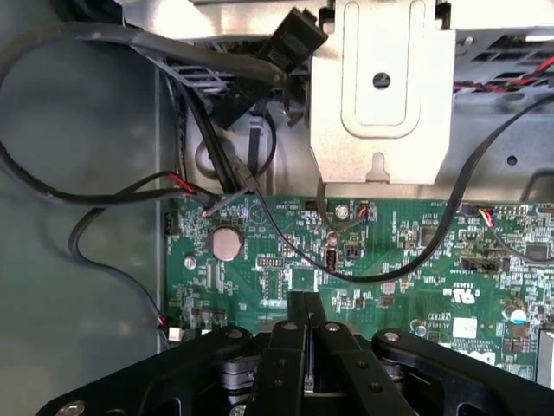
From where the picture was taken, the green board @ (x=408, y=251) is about 202 mm away.
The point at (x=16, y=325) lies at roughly 114 mm from the camera.
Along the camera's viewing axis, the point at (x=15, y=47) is 94 mm out.
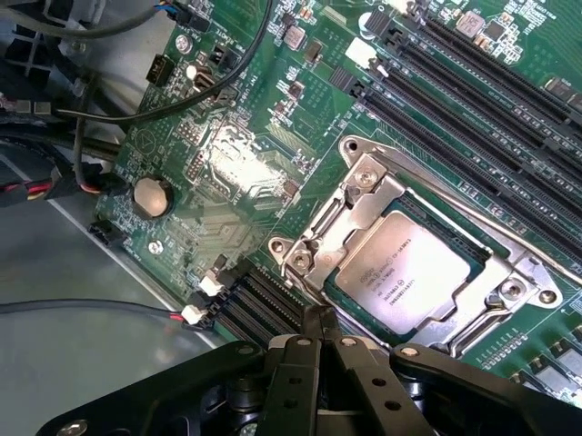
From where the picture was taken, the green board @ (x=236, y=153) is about 164 mm away.
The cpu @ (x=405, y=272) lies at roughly 144 mm from the camera.
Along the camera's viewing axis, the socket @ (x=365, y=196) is 143 mm out.
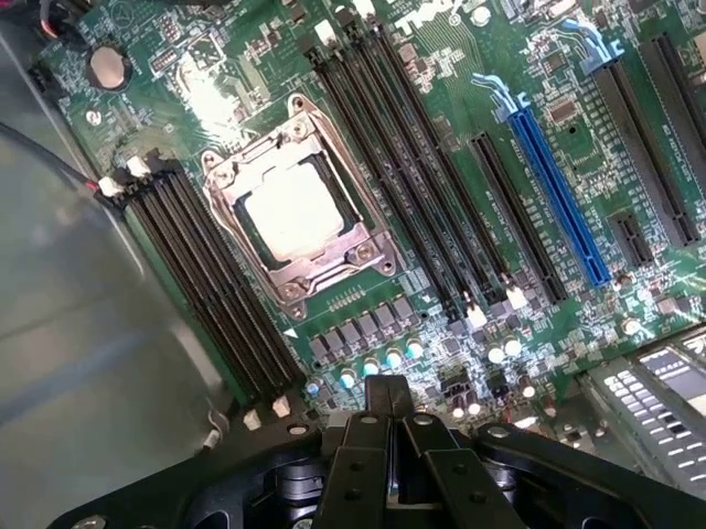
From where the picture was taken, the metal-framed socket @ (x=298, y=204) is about 221 mm away.
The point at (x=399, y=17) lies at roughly 202 mm from the camera.
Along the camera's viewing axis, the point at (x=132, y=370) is 208 mm out.
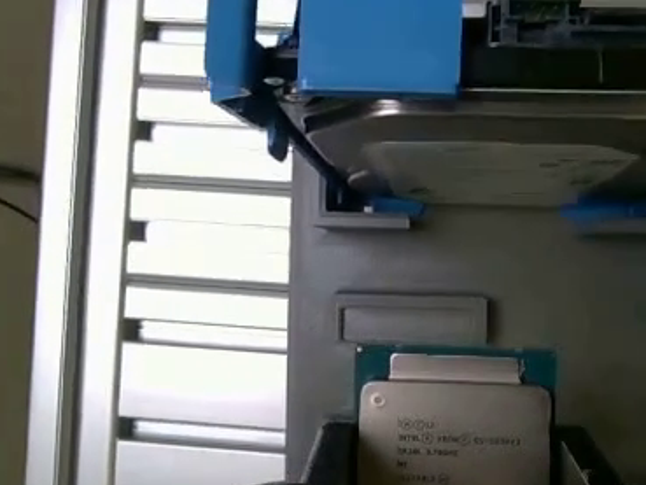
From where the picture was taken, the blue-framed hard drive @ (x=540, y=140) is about 132 mm away.
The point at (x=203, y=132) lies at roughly 279 mm from the camera.
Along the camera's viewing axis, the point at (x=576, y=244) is 248 mm out.
